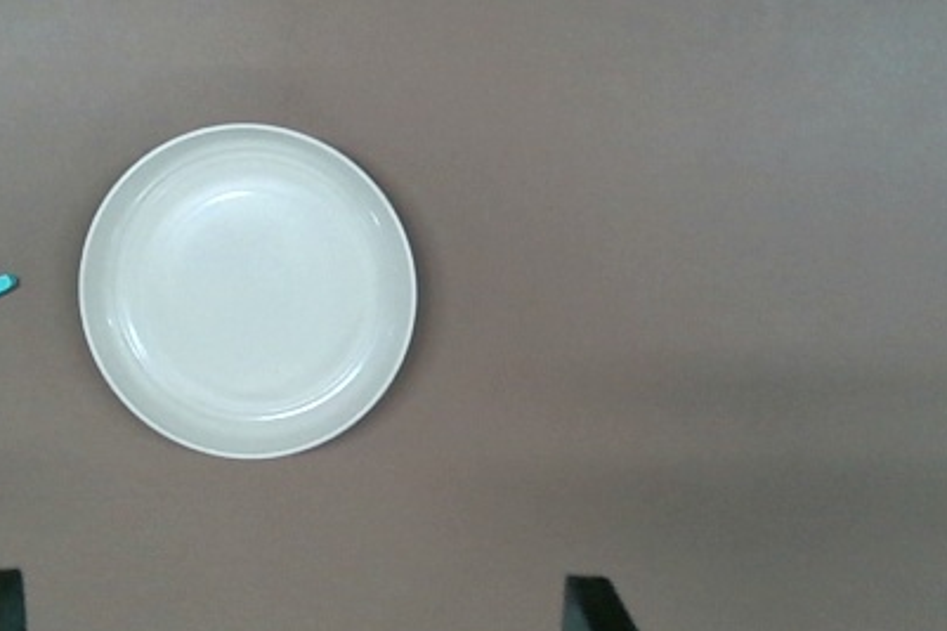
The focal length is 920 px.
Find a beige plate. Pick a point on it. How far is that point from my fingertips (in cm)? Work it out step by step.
Where the fingertips would meet: at (302, 596), depth: about 16.4 cm
Beige plate: at (251, 289), depth: about 55.3 cm
Forward = object depth - fingertip depth = 55.3 - 16.4 = 38.9 cm
Right of the fingertips: about -5.6 cm
Down from the fingertips: about -4.4 cm
Distance = sqrt(forward^2 + right^2 + down^2) = sqrt(38.9^2 + (-5.6)^2 + (-4.4)^2) = 39.5 cm
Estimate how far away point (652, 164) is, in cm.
54.5
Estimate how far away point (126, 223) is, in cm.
54.2
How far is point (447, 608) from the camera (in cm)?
57.8
